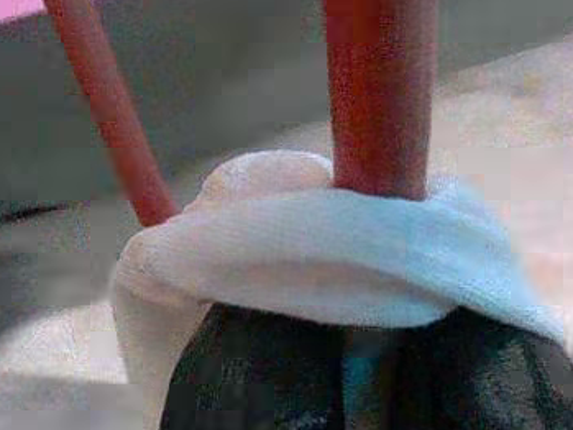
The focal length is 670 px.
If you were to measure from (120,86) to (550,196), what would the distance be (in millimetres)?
780

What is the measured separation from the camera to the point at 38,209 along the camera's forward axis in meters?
0.974

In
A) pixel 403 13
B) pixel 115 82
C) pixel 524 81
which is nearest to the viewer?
pixel 403 13

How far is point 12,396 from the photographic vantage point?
2.863ft

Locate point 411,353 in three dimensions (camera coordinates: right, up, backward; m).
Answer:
(0.013, -0.014, -0.069)

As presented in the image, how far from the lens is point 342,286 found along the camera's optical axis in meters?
0.063

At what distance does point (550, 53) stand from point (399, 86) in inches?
38.24

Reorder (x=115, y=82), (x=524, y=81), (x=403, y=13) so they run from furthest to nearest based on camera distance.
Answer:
(x=524, y=81)
(x=115, y=82)
(x=403, y=13)

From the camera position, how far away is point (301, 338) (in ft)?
0.206

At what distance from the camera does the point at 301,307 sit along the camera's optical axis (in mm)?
65

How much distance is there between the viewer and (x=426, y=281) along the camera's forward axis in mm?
62

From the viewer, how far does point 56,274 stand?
927 mm

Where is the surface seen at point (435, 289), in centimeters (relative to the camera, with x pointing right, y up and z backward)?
(1.4, -0.7, -6.2)

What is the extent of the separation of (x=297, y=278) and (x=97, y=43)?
118 millimetres

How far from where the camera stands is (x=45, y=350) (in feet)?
2.912

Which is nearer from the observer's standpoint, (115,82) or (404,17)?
(404,17)

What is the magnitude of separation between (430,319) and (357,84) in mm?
23

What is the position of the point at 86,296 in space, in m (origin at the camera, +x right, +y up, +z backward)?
(-0.267, -0.107, -0.905)

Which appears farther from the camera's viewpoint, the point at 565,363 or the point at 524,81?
the point at 524,81

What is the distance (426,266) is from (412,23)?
0.073 ft

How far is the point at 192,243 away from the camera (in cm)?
7.2

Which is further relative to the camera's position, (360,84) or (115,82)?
(115,82)
